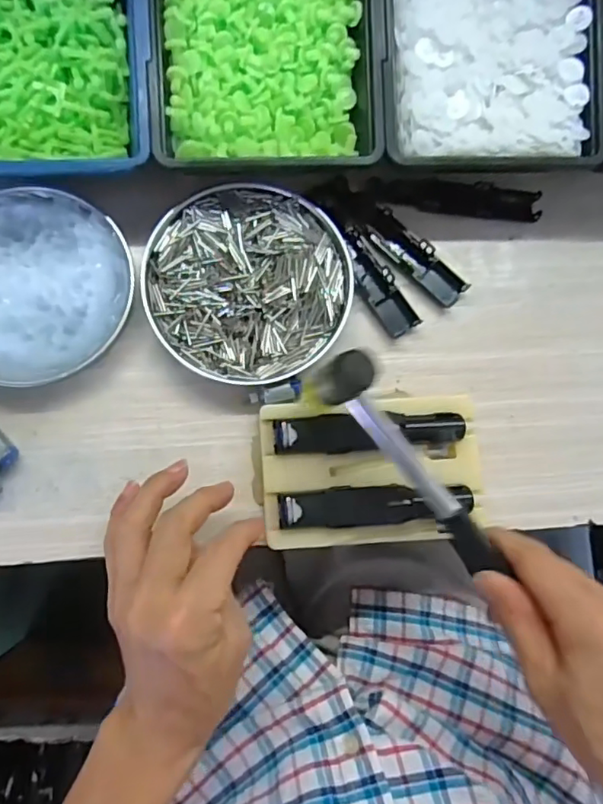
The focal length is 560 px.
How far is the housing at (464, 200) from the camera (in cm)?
40.0
